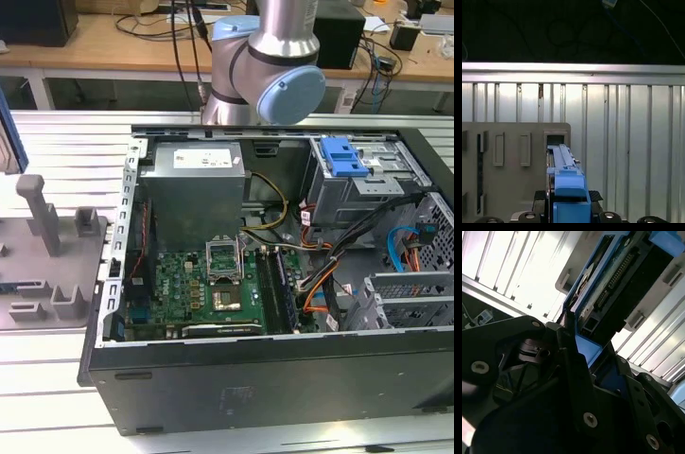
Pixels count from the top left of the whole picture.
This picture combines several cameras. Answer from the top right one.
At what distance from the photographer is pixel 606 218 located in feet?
0.367

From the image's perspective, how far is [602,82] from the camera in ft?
1.378

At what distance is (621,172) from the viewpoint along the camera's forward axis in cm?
42.4

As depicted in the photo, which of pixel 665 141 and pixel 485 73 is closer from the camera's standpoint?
pixel 485 73

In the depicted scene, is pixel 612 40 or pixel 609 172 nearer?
pixel 609 172

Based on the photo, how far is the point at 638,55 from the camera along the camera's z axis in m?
1.302

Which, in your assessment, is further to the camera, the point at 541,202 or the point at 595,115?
the point at 595,115

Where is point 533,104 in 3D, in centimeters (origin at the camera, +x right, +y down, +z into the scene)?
(-7.2, -1.2, 40.6)

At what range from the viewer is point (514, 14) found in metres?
1.221

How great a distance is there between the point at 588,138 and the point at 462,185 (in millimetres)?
242

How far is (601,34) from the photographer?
127.5 cm

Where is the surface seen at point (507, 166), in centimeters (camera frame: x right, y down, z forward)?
(-11.8, 9.7, 38.9)

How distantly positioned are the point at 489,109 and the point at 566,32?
3.175 feet

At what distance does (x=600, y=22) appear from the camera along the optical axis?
1.274m

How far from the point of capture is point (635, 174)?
427 millimetres

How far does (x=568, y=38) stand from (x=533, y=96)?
92.9 centimetres

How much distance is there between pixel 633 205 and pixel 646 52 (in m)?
1.057

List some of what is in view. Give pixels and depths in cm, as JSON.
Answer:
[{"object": "grey fixture plate", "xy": [506, 163], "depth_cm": 38.9}, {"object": "disk", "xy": [566, 182], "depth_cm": 12.9}]
